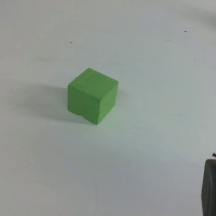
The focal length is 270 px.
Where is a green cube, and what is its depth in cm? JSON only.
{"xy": [92, 95], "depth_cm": 24.5}
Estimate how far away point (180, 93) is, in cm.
33.0
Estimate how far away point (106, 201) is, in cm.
21.6
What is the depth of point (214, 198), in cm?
8.9
